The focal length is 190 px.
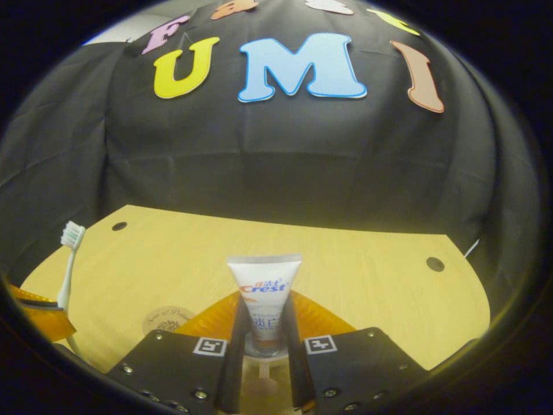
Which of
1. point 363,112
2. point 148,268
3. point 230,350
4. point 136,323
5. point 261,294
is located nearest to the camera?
point 230,350

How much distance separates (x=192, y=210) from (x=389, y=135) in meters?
0.693

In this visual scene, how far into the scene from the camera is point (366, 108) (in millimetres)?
376

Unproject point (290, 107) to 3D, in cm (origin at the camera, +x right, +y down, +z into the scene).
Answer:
(4.1, -31.0, 43.7)

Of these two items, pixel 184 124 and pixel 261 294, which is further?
pixel 184 124

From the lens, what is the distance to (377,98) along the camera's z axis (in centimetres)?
35.3

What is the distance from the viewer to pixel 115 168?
0.651 metres

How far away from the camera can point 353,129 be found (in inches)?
16.15

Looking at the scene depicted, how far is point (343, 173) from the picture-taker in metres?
0.463

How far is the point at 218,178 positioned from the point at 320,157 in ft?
1.055

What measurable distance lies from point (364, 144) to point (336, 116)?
110 mm

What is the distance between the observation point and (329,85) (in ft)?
1.243

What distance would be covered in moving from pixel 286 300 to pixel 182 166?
62.0 cm

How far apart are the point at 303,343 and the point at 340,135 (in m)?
0.485

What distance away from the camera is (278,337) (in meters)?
0.128

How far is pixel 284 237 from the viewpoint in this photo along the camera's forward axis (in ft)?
1.358

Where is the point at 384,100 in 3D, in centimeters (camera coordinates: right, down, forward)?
(29.4, -32.6, 34.7)

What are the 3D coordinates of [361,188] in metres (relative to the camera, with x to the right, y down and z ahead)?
(0.231, -0.059, 0.465)

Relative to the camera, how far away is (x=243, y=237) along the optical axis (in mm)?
409

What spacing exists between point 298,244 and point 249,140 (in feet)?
1.145

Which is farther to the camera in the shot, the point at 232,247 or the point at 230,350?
the point at 232,247

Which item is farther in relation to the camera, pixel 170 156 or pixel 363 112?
pixel 170 156

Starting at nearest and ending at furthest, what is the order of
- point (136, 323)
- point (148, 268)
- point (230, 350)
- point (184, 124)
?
point (230, 350), point (136, 323), point (148, 268), point (184, 124)
